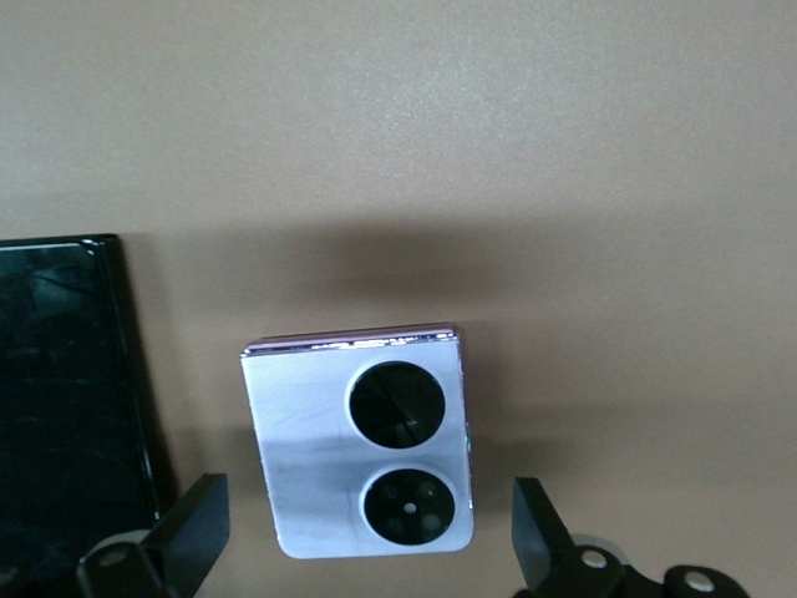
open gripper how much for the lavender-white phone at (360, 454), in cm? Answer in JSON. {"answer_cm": 7.4}
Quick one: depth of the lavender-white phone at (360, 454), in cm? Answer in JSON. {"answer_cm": 16.7}
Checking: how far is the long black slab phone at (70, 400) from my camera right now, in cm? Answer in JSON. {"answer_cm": 17.2}
